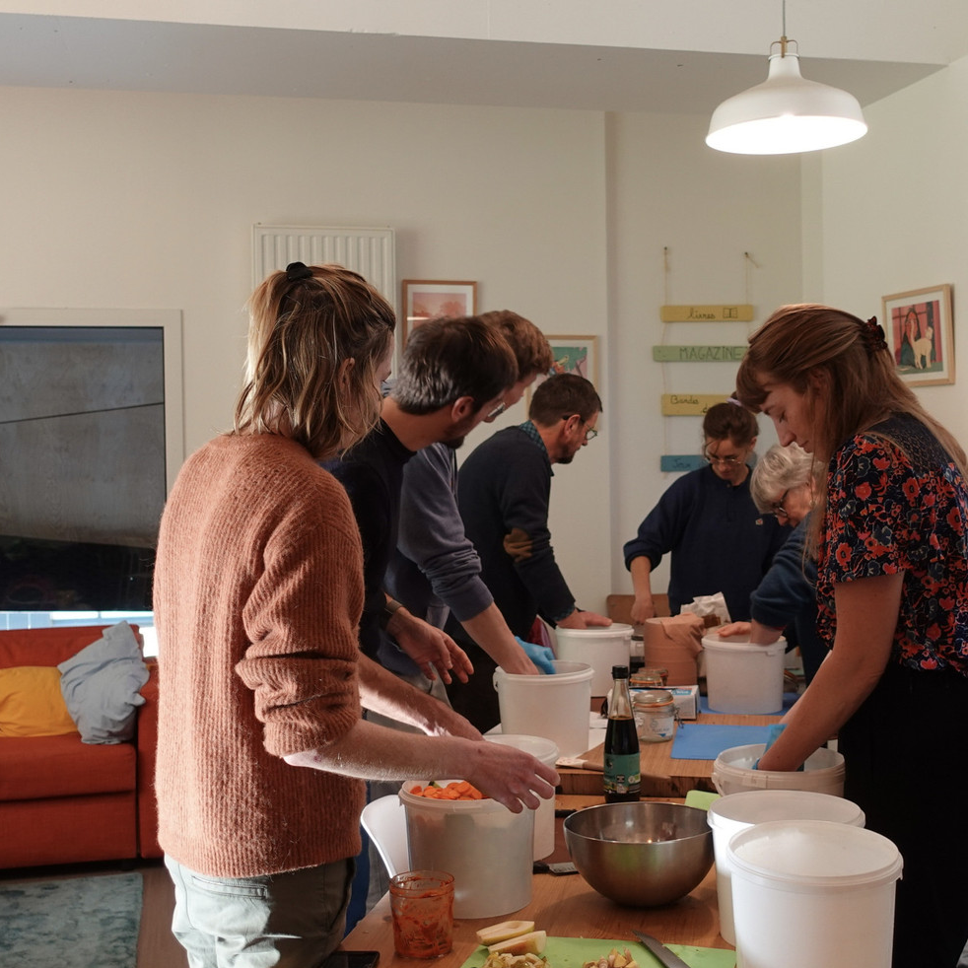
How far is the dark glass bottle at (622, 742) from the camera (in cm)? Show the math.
Edge pixels: (622, 666), (622, 802)
Actual size ≈ 22.0 cm
Size in pixels = 802 − 666 = 136 px
Focal length ≈ 1270 px
Distance = focal length × actual size / size in pixels = 1270 × 22.0 / 136 = 205.4 cm
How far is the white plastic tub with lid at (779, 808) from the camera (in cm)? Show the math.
Edge pixels: (720, 934), (861, 809)
Actual size ≈ 23.7 cm
Size in pixels = √((861 − 720)² + (934 − 809)²) = 188 px
Distance = focal length × actual size / size in pixels = 1270 × 23.7 / 188 = 160.1 cm
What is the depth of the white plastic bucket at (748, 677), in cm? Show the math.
Edge pixels: (715, 630), (715, 711)
Actual size ≈ 18.8 cm
Size in pixels = 711 − 630 = 81 px
Distance = focal length × actual size / size in pixels = 1270 × 18.8 / 81 = 294.8 cm
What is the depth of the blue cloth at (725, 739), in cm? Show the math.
Edge pixels: (674, 739), (766, 742)
Actual size ≈ 19.3 cm
Size in pixels = √((766 − 674)² + (742 − 739)²) = 92 px
Distance = focal length × actual size / size in pixels = 1270 × 19.3 / 92 = 266.4 cm
